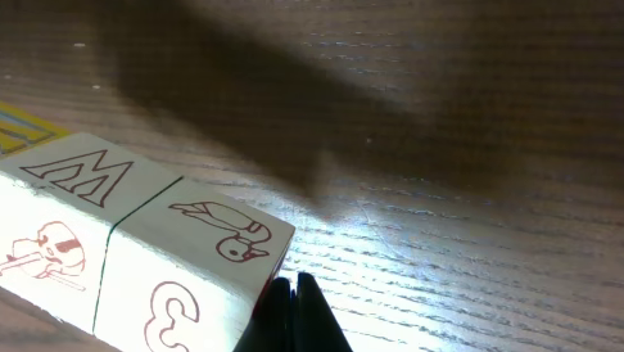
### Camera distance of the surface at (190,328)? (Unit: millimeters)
79 mm

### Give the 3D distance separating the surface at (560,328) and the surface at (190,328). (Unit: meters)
0.10 m

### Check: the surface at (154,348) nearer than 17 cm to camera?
yes

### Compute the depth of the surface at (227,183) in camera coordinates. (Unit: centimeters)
14 cm

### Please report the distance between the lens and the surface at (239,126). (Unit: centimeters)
14 cm

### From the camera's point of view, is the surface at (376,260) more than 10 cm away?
yes

